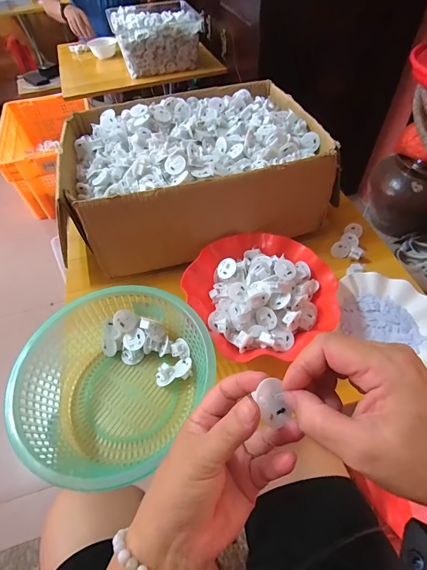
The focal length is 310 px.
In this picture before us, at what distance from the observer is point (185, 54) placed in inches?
44.33

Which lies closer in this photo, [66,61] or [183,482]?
[183,482]

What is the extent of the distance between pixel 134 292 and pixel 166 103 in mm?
410

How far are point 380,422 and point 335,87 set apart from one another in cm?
160.2

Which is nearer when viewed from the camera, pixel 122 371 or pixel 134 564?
pixel 134 564

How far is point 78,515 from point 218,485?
37.6 centimetres

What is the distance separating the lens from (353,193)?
1553mm

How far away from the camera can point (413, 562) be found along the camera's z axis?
20.6cm

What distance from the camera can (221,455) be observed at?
201mm

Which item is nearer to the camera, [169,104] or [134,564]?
[134,564]

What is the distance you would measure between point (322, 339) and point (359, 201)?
148.0 centimetres

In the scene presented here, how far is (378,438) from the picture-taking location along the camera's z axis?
0.170 meters

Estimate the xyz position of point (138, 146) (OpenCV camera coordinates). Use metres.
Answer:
(-0.132, -0.242, 0.544)

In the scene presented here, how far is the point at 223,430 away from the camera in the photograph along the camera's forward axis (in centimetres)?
20.3

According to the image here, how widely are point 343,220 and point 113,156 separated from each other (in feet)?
1.578

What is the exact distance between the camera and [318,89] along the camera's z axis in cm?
143.5

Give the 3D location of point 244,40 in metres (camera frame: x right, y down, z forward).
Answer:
(0.099, -0.775, 0.982)

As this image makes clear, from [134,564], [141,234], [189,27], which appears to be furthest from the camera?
[189,27]

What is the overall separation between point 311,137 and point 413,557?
0.558 metres

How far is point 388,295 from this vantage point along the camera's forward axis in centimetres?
50.8

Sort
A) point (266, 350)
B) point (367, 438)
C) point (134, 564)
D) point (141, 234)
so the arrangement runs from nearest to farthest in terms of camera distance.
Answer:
point (367, 438), point (134, 564), point (266, 350), point (141, 234)

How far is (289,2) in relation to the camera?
4.265ft

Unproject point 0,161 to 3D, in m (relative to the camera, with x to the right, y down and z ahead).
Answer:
(-0.856, -0.495, 1.244)
